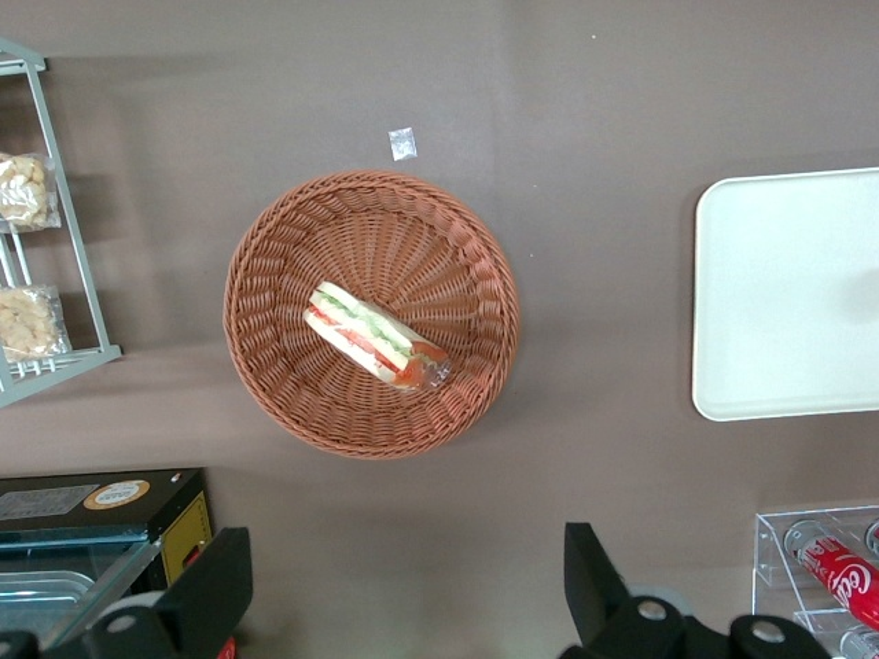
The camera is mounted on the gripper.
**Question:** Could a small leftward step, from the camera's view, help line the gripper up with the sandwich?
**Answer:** yes

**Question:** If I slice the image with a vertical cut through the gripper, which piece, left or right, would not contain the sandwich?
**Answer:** right

